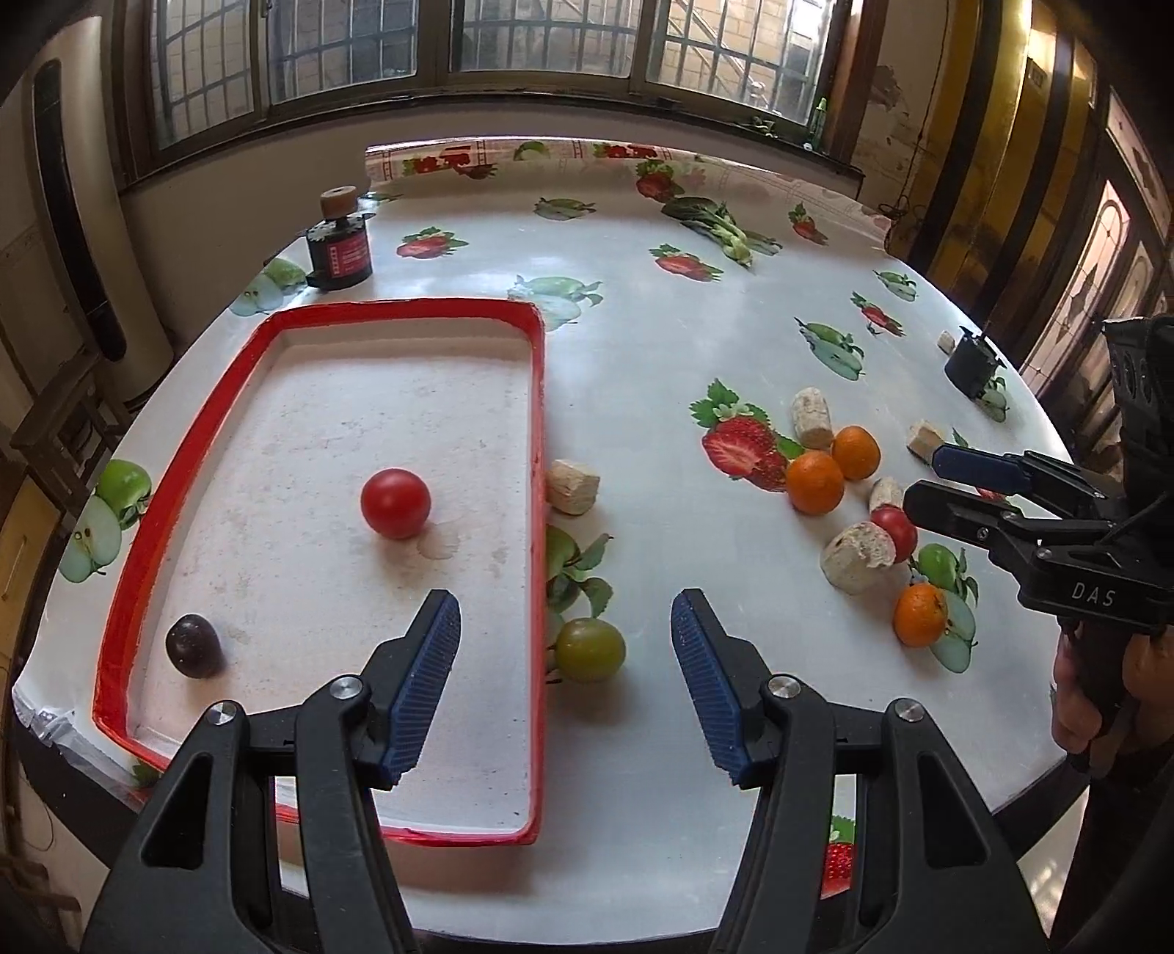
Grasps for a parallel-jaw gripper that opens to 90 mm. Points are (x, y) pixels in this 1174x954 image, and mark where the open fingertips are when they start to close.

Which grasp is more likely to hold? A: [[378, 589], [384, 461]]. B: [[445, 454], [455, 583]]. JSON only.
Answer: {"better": "A", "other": "slips"}

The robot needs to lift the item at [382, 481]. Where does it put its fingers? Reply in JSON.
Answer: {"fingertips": [[349, 536], [453, 497]]}

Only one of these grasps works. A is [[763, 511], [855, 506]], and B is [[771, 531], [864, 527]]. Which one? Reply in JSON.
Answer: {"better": "A", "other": "slips"}

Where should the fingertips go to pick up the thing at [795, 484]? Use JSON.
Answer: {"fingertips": [[770, 483], [842, 508]]}

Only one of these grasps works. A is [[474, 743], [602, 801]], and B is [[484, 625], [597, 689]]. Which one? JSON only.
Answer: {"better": "A", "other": "blocked"}

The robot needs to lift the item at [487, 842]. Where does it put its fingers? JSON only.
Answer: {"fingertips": [[495, 754], [580, 788]]}

